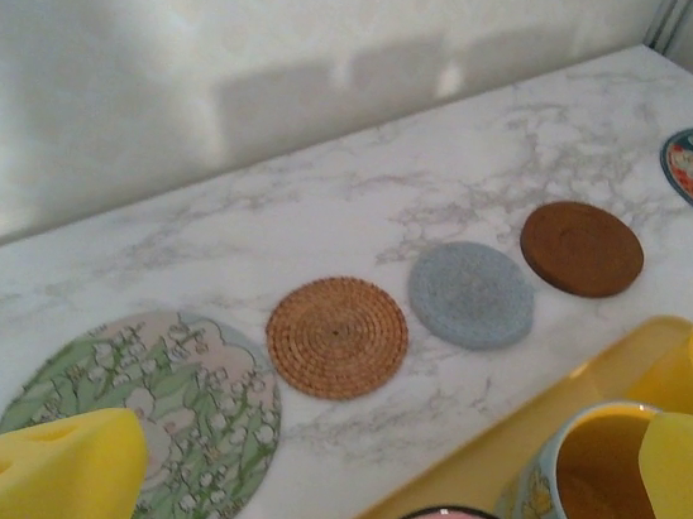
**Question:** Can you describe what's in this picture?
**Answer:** Several round mats and coasters lie in a row, including a large one with white flowers and green leaves, a woven brown one, a grey-blue one and a dark brown one. In the lower right, a mug stands by a yellow tray, and yellow gripper fingers show at the lower edges. A pale wall with soft shadows is behind them.

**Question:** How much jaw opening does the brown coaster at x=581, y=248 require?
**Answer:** 4.2in.

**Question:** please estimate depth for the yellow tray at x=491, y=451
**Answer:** 13.1in.

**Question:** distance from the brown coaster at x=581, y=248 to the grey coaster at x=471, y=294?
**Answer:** 4.8in.

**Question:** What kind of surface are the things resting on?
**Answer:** A white marble-patterned surface with grey veins

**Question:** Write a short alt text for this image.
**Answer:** A row of round coasters and mats beside a yellow tray with a mug, seen from a gripper's camera.

